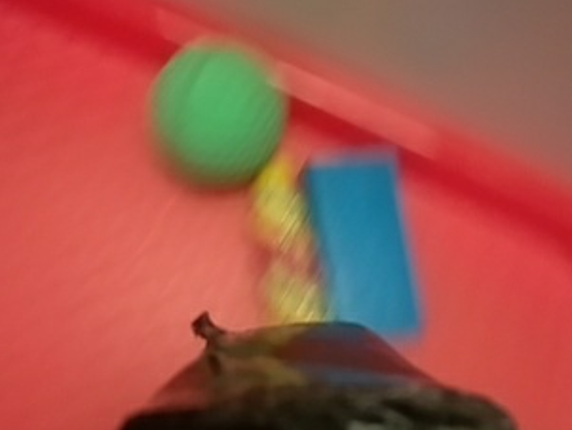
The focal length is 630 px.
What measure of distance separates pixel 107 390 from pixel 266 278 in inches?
2.42

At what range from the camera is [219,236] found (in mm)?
208

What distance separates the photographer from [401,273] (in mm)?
200

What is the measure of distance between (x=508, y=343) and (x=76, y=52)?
17.8 cm

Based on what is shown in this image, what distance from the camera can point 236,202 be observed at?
21.2cm

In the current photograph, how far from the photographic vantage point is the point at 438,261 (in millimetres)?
219

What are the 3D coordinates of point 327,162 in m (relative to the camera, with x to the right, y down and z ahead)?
(0.013, -0.017, 0.204)

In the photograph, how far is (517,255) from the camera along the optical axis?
226 mm

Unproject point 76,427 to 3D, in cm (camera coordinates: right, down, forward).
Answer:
(-6.3, 6.4, 18.4)

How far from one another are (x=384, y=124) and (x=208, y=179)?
0.06 m

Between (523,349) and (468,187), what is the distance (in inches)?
2.42

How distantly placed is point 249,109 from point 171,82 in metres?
0.03

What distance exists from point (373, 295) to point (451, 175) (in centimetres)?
5.3

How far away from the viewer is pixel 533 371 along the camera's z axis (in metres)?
0.22

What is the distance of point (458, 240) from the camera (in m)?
0.22

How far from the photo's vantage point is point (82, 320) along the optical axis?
0.629 ft

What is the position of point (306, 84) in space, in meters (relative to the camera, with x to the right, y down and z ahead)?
(0.007, -0.044, 0.215)

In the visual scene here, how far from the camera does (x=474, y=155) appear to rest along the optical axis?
21.7 centimetres
